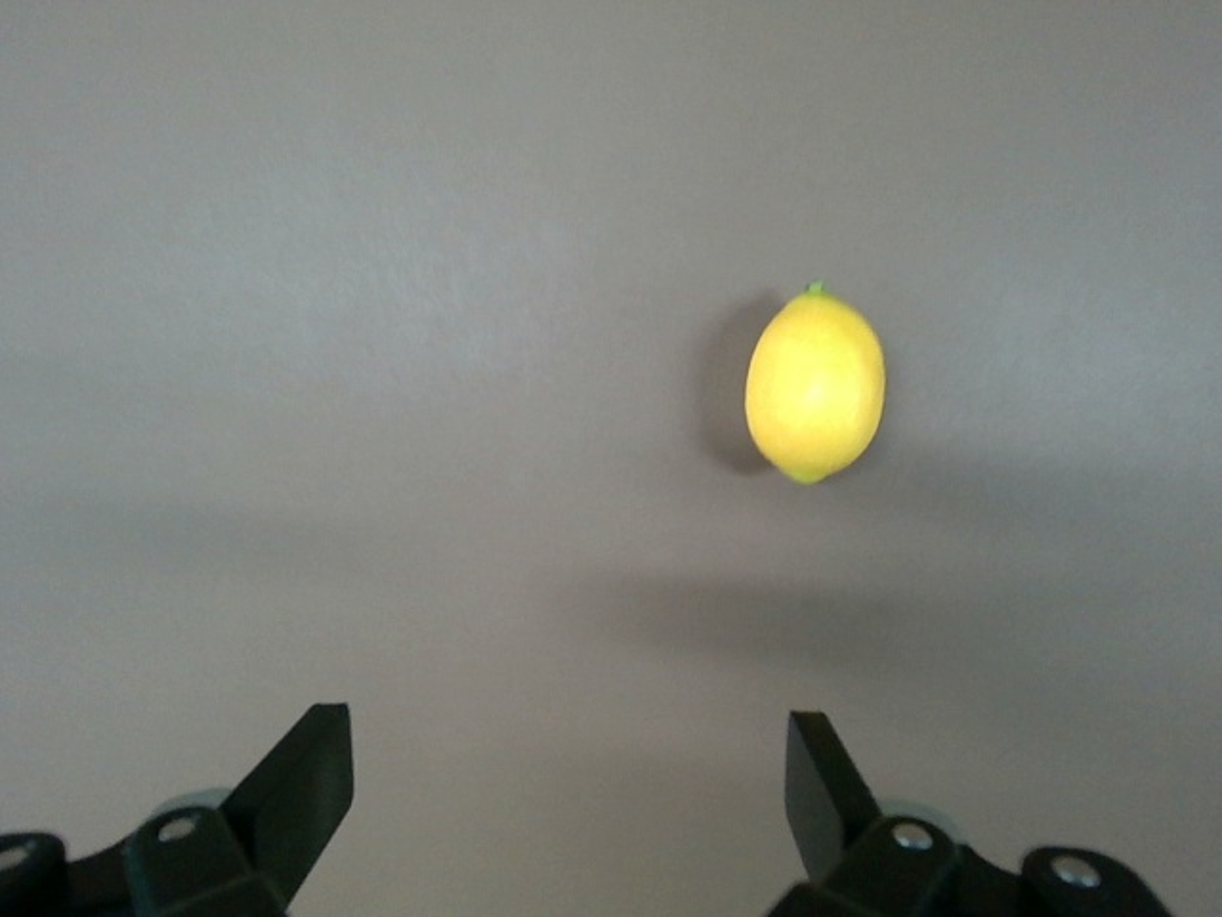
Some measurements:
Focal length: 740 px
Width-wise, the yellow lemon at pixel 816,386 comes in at 7 cm.
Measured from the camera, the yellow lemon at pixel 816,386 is 34 cm away.
